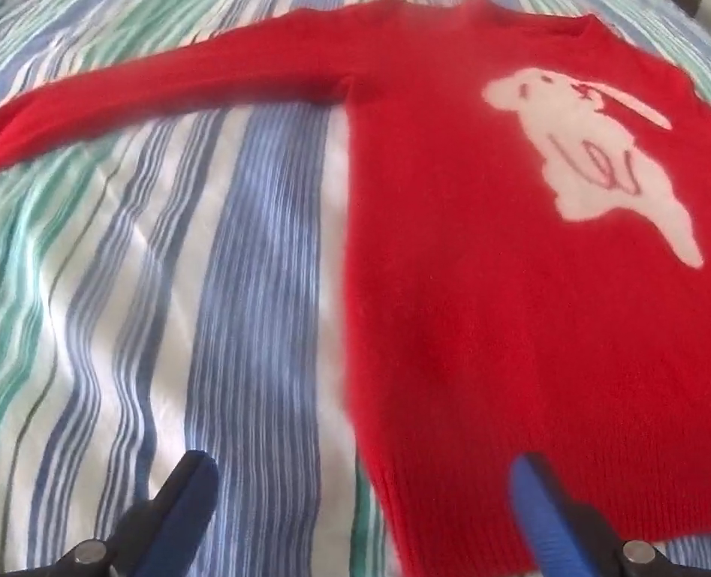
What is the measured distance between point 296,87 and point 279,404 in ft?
0.724

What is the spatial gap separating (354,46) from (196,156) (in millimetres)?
165

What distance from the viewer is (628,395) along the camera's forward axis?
176 millimetres

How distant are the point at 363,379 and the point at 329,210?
3.81 inches

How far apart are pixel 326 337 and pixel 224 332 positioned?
0.043 m

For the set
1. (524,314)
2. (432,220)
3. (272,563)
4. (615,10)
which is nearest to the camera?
(272,563)

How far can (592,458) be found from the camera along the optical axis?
160 mm

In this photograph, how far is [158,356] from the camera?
17.8cm

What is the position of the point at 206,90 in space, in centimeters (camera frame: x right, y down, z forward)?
(-10.0, -13.6, 28.4)

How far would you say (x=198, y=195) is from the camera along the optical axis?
9.32 inches

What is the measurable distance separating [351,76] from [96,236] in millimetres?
197

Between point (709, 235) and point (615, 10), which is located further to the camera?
point (615, 10)

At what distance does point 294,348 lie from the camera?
187 millimetres

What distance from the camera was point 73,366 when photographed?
17.0 centimetres

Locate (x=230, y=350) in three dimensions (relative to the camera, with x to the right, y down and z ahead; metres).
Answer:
(-0.051, 0.025, 0.184)

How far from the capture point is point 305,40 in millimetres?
331

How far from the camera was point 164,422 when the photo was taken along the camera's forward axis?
0.161 meters

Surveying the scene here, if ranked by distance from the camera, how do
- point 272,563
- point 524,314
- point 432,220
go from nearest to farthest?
point 272,563
point 524,314
point 432,220

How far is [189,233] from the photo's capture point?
0.719ft

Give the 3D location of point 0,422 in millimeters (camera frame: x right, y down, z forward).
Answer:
(-149, 51, 145)

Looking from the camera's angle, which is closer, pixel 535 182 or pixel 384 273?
pixel 384 273

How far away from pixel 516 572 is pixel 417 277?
0.431 ft

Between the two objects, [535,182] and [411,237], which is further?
[535,182]
